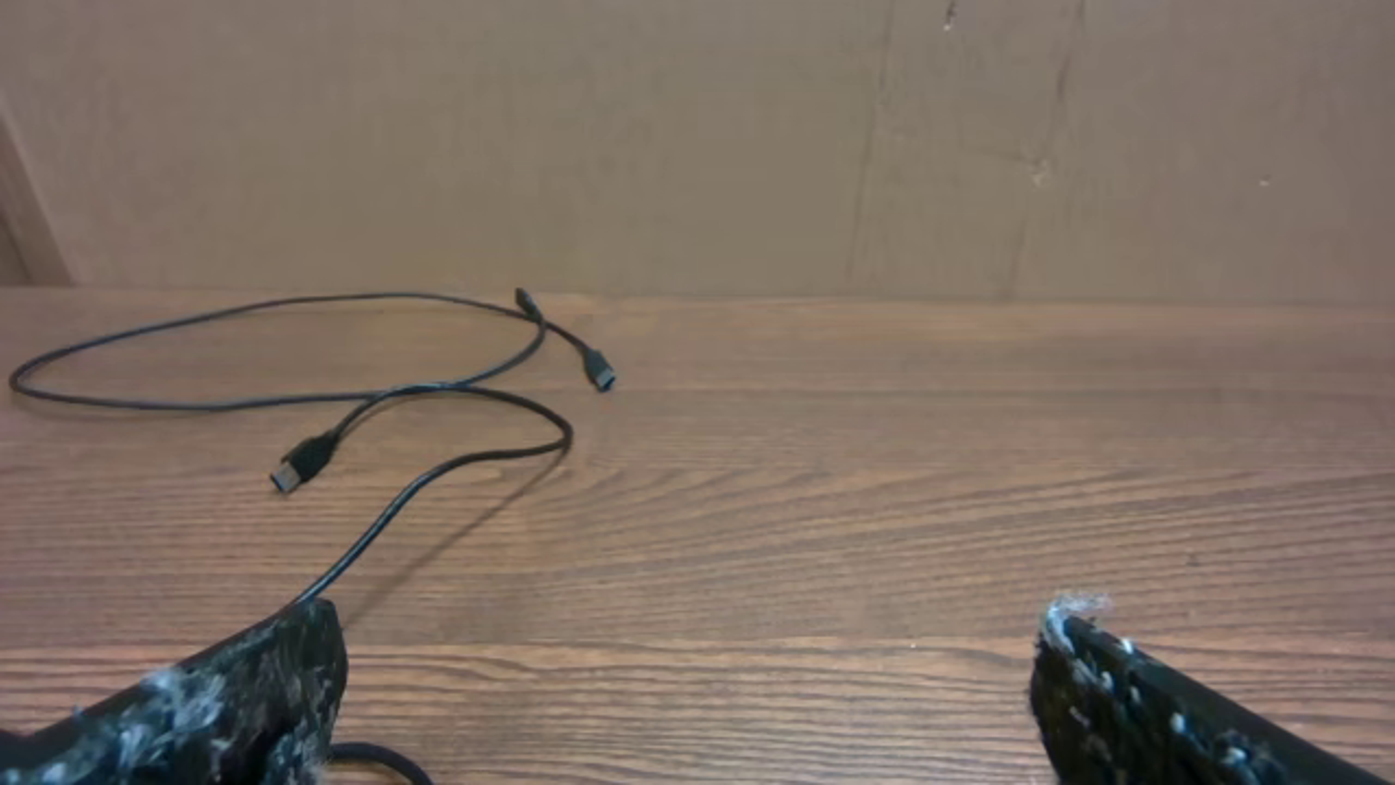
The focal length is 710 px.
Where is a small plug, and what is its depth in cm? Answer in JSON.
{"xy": [308, 459], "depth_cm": 39.5}
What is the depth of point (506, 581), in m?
0.324
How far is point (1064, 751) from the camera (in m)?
0.088
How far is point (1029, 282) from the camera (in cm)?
62.9
